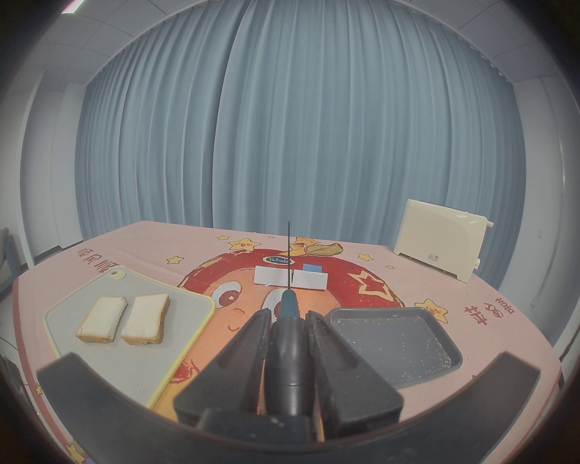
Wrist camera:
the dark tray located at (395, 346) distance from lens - 133 millimetres
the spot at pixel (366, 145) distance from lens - 809 millimetres
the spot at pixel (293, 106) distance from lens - 778 millimetres
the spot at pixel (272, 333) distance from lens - 74 millimetres
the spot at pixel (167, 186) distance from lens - 1001 millimetres
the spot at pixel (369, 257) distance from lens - 372 millimetres
